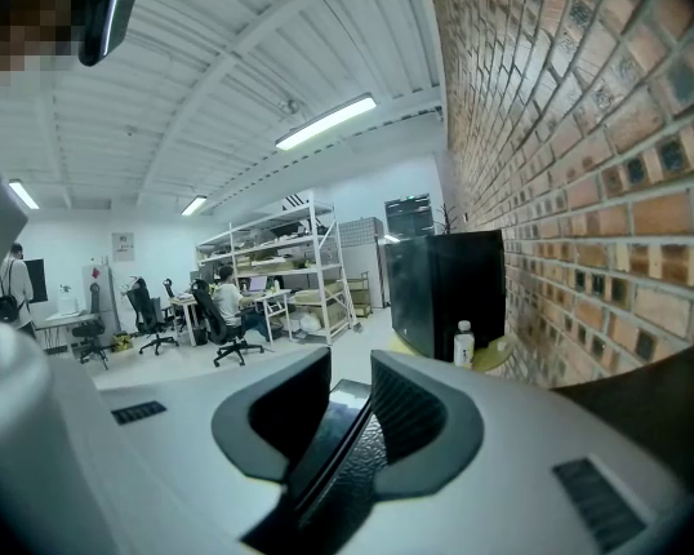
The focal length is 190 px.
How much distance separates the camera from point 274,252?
3.113 metres

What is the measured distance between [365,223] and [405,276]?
3098 mm

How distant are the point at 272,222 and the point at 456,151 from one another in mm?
2769

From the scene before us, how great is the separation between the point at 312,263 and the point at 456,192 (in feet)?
7.578

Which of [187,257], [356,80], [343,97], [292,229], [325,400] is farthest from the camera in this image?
[187,257]

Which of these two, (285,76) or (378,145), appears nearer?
(285,76)

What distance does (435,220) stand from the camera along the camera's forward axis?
11.414ft

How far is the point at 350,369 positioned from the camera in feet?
6.416

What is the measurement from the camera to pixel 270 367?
0.081 meters

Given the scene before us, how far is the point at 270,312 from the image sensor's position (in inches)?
103.24

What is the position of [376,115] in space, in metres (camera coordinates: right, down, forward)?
(0.376, -2.034, 1.943)

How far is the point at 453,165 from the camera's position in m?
1.990

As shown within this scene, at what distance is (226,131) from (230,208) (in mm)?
2231

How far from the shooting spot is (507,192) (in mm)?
642

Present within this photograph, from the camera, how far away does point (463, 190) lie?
1737 mm

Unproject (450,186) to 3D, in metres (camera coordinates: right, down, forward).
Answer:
(1.639, -1.389, 2.612)

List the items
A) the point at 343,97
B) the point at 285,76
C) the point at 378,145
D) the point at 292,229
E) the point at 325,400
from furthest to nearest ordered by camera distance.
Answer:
the point at 292,229 > the point at 378,145 > the point at 343,97 > the point at 285,76 > the point at 325,400

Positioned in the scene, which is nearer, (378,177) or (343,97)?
(343,97)

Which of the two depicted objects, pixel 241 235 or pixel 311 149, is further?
pixel 241 235

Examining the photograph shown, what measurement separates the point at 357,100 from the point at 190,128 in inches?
82.03

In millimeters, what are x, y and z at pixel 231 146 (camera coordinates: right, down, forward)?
(-1716, -1879, 2205)

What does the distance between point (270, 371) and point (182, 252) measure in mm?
5042

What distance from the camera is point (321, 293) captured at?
2477 millimetres
